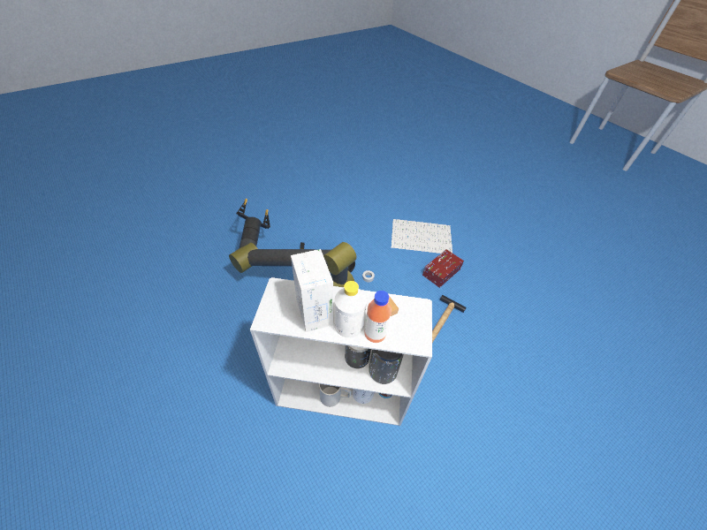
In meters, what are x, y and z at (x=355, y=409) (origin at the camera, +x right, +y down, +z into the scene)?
(0.007, 0.490, 1.201)

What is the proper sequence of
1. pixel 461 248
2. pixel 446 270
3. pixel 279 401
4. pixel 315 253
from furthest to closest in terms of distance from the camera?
pixel 461 248 → pixel 446 270 → pixel 279 401 → pixel 315 253

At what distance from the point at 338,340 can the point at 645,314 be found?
57.95 inches

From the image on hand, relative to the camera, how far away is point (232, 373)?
4.175 feet

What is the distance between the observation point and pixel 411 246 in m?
1.732

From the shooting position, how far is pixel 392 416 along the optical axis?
1.191 m

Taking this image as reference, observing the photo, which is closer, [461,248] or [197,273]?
[197,273]

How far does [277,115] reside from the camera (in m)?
2.537

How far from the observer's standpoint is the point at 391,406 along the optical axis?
1.212 m

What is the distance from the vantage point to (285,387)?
1240 millimetres

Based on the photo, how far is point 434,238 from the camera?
1772mm

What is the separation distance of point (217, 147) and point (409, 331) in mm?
1920

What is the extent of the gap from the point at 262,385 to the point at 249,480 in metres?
0.289

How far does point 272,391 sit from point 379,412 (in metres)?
0.367

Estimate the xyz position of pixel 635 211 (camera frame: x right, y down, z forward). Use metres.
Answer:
(1.582, -0.300, 1.987)

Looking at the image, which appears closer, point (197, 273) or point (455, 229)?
point (197, 273)

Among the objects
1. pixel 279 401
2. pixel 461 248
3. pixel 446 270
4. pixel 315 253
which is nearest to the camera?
pixel 315 253

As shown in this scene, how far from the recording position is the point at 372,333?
0.790 metres

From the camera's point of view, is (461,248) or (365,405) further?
(461,248)

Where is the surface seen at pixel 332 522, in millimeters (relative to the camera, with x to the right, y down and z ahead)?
(-59, 727, 1000)

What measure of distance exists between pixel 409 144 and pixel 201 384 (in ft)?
6.175

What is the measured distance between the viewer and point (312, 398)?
1218 millimetres

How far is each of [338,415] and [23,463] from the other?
949 millimetres
